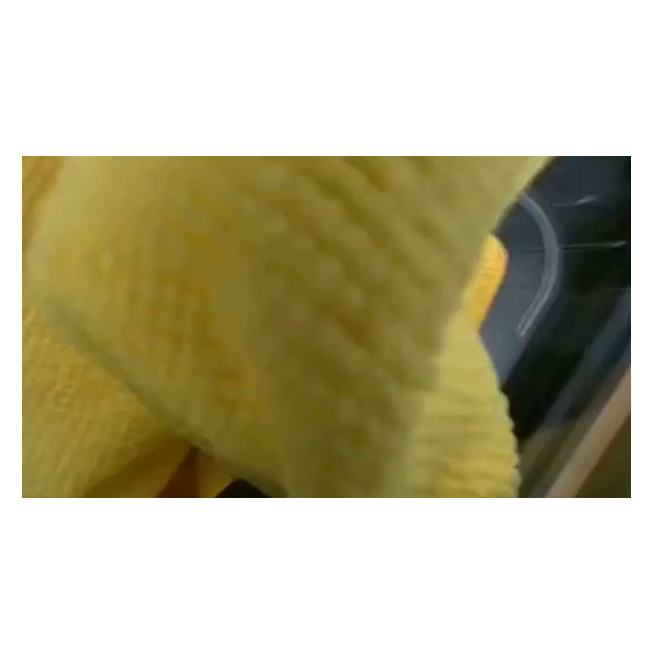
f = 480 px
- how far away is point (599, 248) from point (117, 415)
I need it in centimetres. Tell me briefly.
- roughly 17.2 cm
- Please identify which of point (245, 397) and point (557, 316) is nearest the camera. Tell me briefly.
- point (245, 397)
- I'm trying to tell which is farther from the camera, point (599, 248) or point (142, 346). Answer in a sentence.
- Point (599, 248) lies farther out.
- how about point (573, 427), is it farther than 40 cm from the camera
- no
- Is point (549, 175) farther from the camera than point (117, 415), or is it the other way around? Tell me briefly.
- Point (549, 175).
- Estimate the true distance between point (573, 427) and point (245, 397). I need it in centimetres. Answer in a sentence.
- It comes to 15.6 cm.
